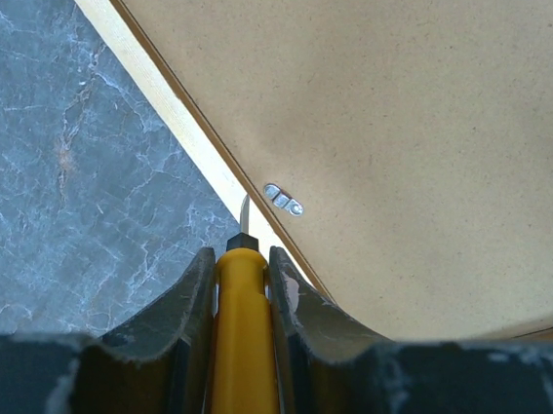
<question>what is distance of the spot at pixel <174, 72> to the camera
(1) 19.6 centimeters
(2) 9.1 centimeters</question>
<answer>1</answer>
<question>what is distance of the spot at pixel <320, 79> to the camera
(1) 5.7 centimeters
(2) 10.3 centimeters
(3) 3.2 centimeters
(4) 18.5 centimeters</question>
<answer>4</answer>
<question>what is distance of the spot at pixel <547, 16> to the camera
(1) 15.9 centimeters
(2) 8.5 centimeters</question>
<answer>1</answer>
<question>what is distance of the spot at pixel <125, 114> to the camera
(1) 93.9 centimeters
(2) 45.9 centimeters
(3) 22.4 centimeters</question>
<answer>3</answer>
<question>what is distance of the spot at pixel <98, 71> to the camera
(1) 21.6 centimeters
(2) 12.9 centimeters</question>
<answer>1</answer>
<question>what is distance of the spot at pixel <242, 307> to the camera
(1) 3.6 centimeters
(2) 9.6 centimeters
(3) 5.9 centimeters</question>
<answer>2</answer>
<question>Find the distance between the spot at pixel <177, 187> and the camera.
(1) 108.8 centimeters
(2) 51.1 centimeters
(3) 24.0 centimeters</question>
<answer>3</answer>
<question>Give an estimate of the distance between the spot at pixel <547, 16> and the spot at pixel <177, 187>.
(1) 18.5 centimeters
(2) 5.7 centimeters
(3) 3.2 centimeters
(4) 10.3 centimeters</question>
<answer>1</answer>
